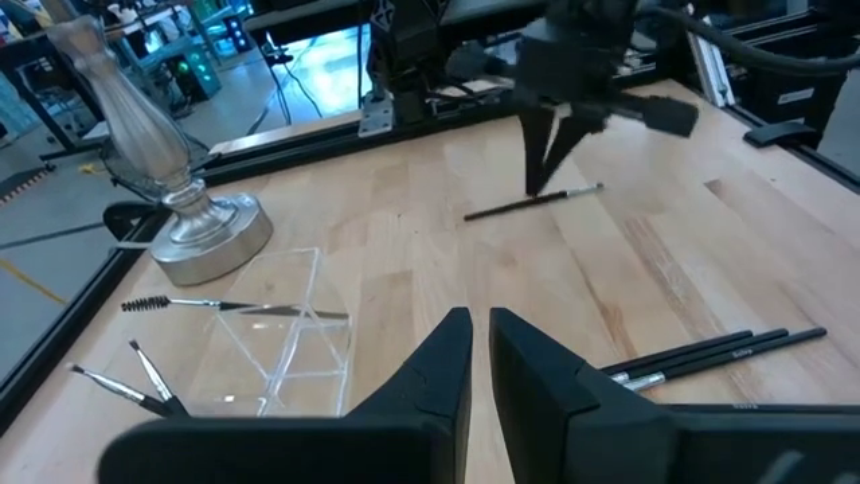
From the fingertips, the distance to the thin brush located at <151, 408> comes to 216 mm.
